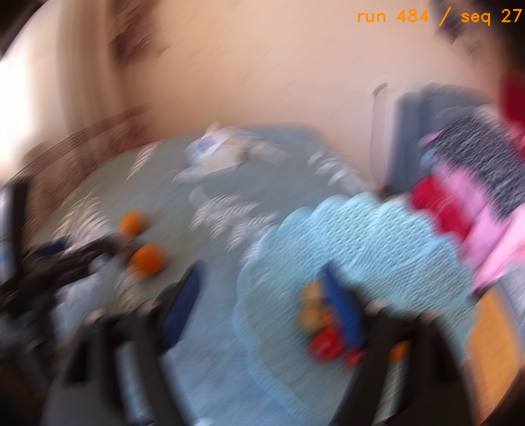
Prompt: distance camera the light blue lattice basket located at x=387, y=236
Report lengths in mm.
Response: 198

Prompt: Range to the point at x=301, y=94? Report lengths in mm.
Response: 1036

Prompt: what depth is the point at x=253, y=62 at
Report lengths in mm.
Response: 903

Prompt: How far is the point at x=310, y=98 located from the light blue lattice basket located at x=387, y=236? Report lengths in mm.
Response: 1135

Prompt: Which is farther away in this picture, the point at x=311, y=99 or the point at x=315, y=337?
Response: point at x=311, y=99

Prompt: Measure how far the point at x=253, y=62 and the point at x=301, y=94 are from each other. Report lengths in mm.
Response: 346

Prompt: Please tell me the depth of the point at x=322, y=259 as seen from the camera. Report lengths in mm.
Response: 214

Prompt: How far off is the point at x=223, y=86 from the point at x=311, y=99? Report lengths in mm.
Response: 528

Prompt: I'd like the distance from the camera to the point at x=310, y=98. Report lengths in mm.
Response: 1053

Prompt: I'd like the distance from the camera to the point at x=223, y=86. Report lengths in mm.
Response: 973

